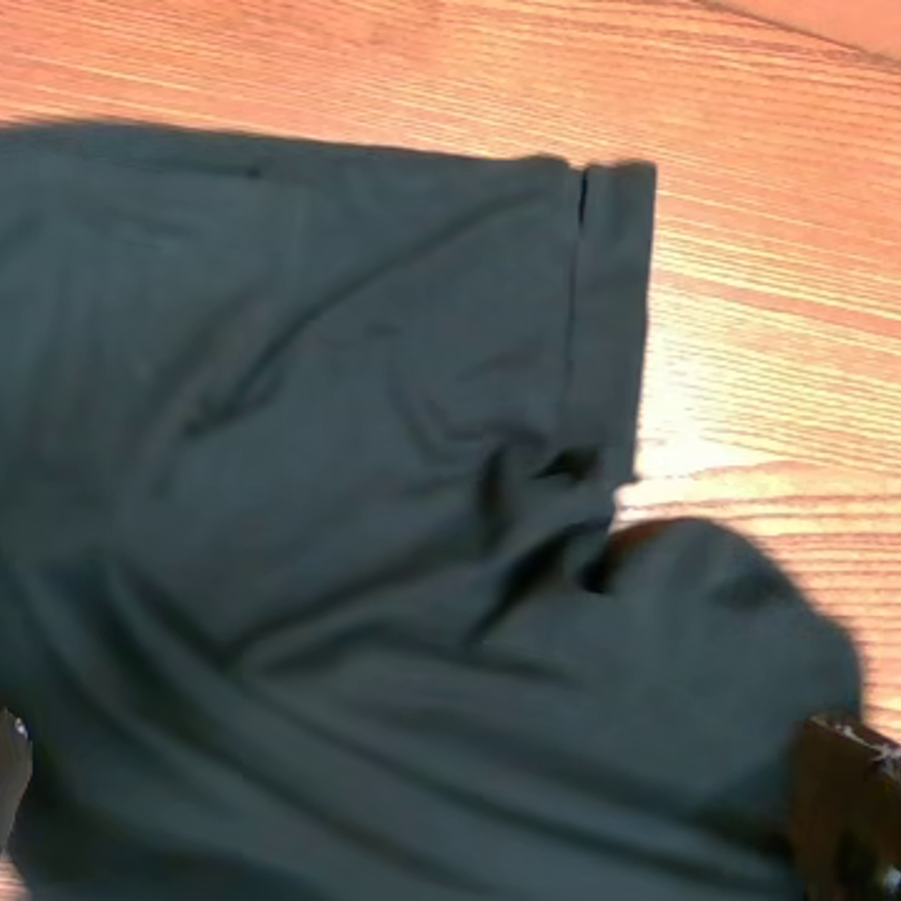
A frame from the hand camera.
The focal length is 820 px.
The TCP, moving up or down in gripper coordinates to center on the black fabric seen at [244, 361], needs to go 61mm down.
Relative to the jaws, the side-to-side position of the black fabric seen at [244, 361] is 78mm to the left.
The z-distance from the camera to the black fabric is 391mm.
